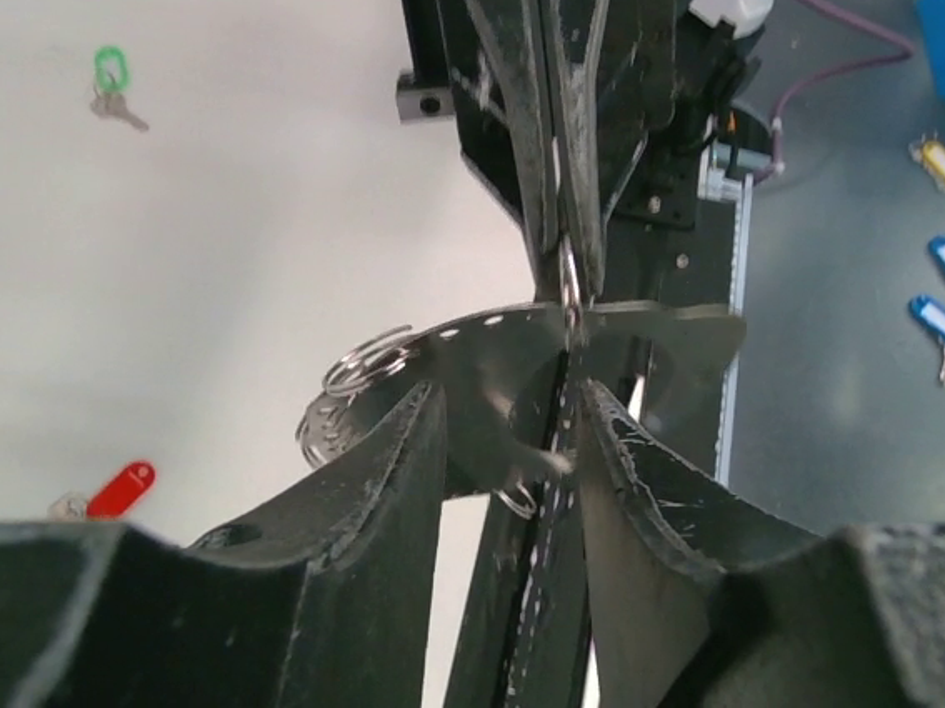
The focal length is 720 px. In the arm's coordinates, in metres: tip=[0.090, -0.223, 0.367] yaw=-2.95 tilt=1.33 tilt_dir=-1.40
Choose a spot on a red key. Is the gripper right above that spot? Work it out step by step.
Red key: pixel (117, 495)
Going straight down, the gripper lands at: (466, 571)
Gap right in the picture ≈ -0.229 m
Gap up in the picture ≈ 0.043 m
Picture right, in the arm's axes = (cos(yaw), sin(yaw)) = (cos(-2.95), sin(-2.95)) = (-0.982, -0.190)
Picture up, in the arm's axes = (-sin(yaw), cos(yaw)) = (0.190, -0.982)
Move = gap right · picture right + gap up · picture up = -0.229 · (-0.982, -0.190) + 0.043 · (0.190, -0.982) = (0.233, 0.001) m
Target = tip + move = (0.090, -0.223) + (0.233, 0.001) = (0.323, -0.222) m
Distance to move = √(0.233² + 0.001²) = 0.233 m
Lined up (within 0.02 m)? 0.233 ≥ 0.02, so no
